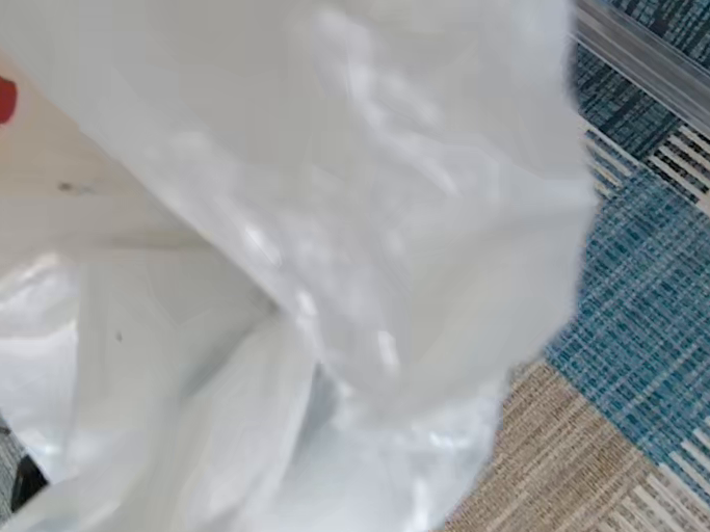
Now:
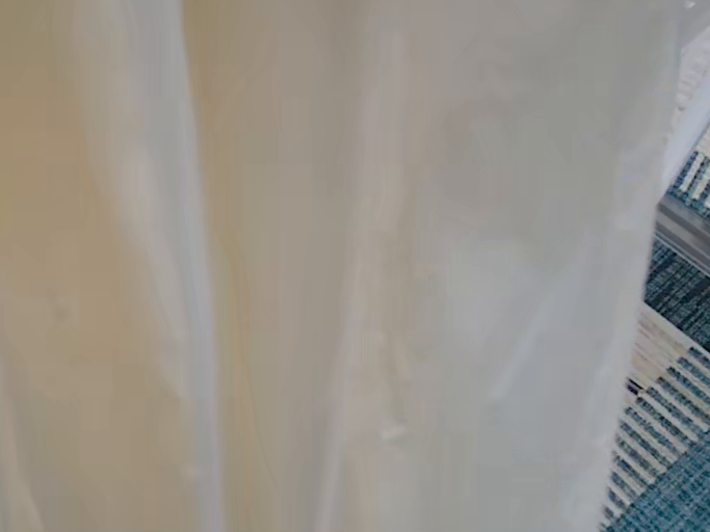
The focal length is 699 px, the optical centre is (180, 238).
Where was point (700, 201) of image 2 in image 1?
out of view
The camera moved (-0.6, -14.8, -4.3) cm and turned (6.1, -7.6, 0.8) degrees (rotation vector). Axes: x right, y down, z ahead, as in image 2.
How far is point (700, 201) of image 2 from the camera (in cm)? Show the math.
In image 1: out of view, so can't triangulate
Depth: about 74.6 cm
